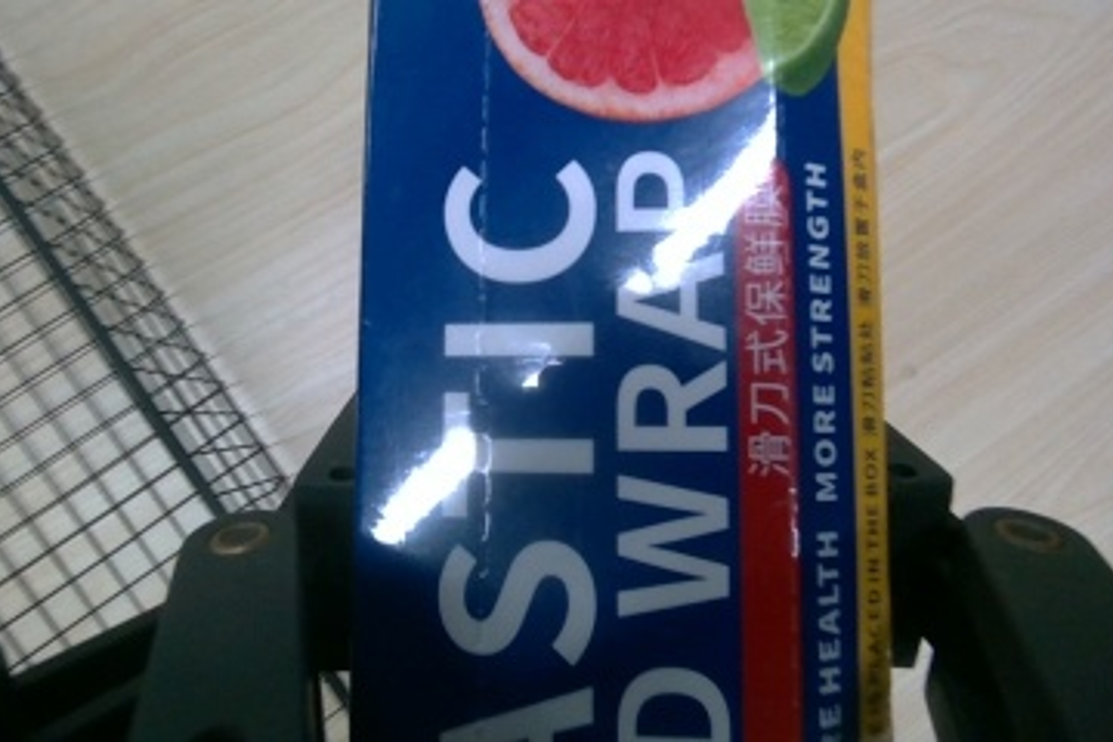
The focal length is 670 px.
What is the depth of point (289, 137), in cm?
24.6
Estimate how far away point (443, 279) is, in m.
0.069
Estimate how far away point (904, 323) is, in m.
0.269
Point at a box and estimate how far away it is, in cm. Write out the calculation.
Pixel: (622, 570)
Opposite edges: (360, 370), (879, 370)
Size in pixels = 879 − 360 = 519 px
Actual size ≈ 5.4 cm
Depth = focal length × actual size ÷ size in pixels = 670 × 5.4 ÷ 519 = 7.0 cm
